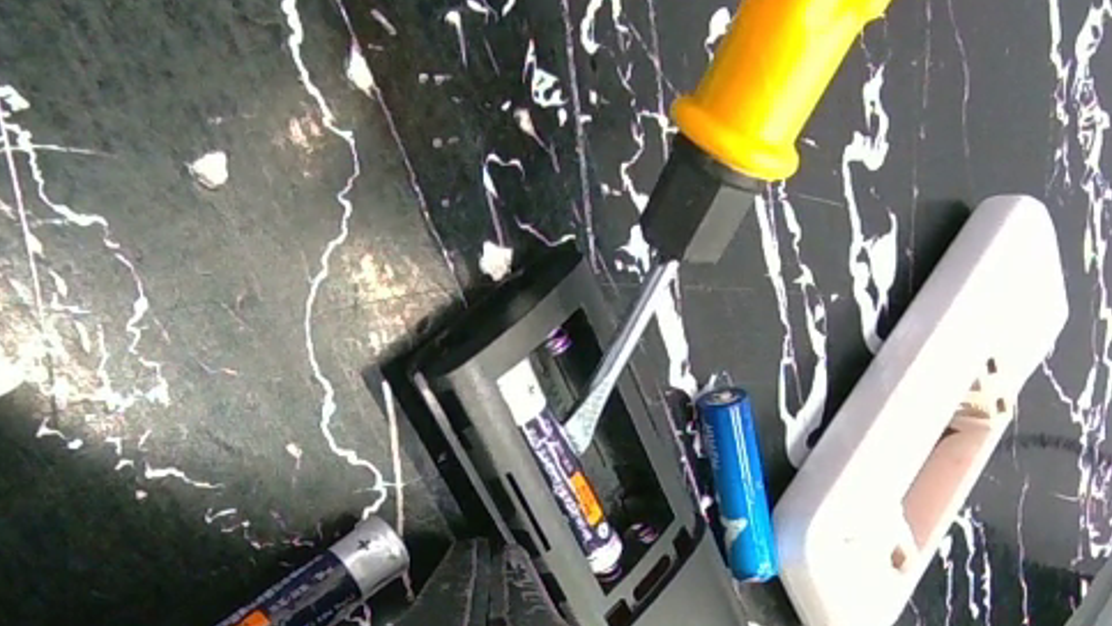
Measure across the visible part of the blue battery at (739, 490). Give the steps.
True span ≈ 4.2 cm
Edge pixels: (721, 387), (755, 577)
Span in the image = √((755 - 721)² + (577 - 387)²) = 193 px
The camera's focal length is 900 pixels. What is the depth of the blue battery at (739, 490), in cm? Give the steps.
Distance = focal length · true span / span in the image = 900 · 4.2 / 193 = 19.6 cm
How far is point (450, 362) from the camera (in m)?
0.136
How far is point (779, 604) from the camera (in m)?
0.217
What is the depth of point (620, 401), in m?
0.155
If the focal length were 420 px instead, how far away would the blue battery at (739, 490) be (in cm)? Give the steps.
Distance = focal length · true span / span in the image = 420 · 4.2 / 193 = 9.1 cm
